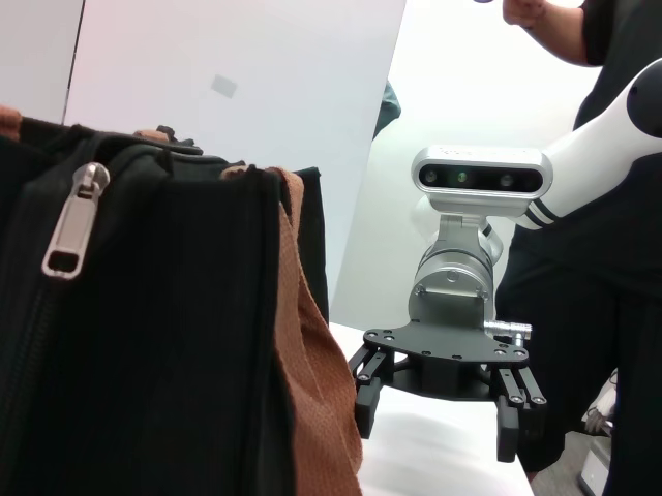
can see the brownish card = No.
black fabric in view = Yes.
